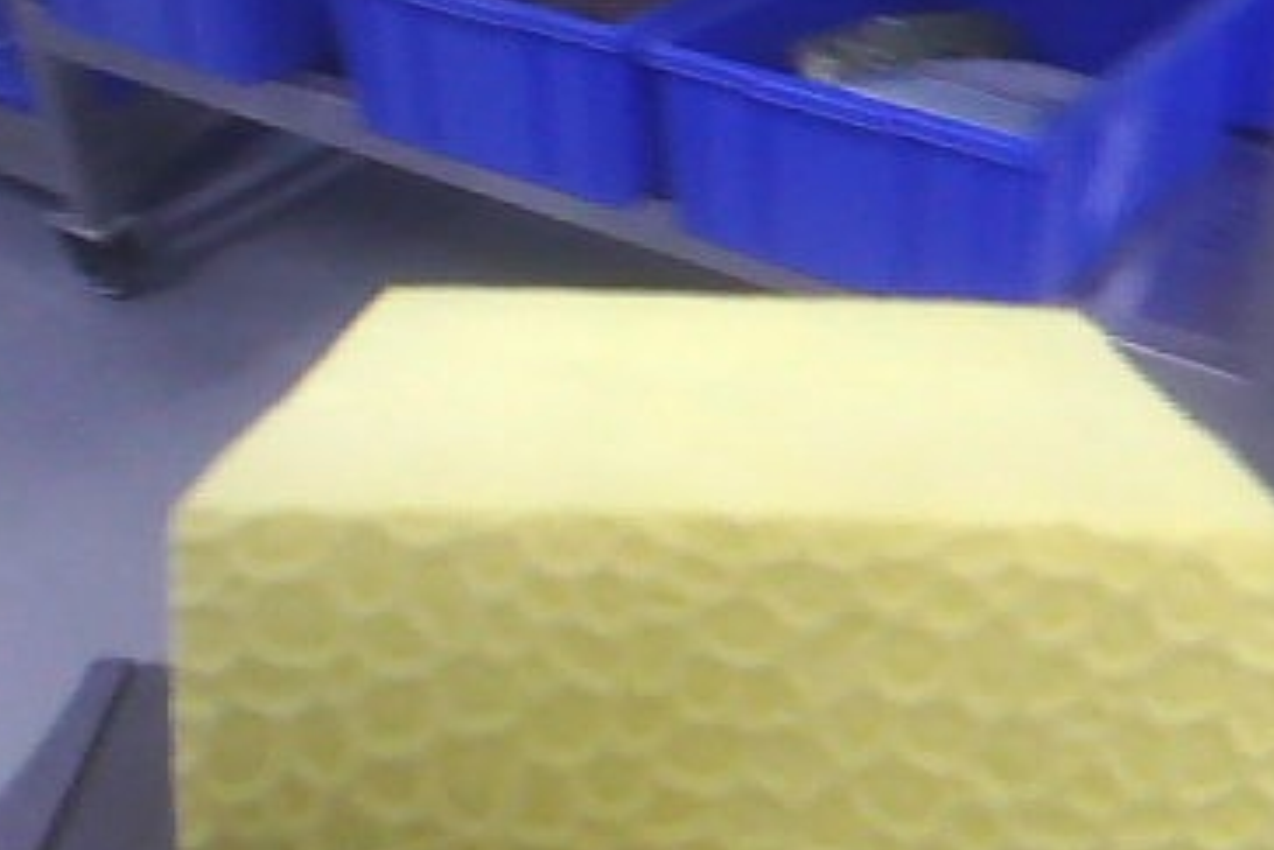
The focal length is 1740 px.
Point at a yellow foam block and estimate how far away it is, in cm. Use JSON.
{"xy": [740, 718], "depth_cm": 8.4}
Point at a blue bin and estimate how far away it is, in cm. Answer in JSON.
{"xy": [848, 187], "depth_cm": 136.5}
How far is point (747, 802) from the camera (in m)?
0.09
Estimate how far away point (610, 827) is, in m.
0.09
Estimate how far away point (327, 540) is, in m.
0.08
